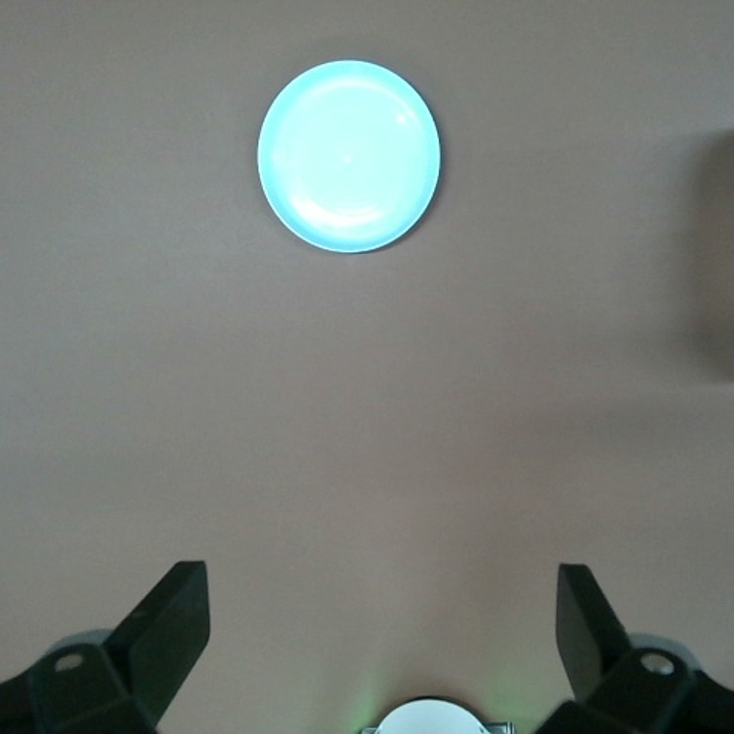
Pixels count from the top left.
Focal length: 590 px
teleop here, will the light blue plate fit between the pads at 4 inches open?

no

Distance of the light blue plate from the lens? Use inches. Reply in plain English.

It's roughly 23.7 inches from the lens.

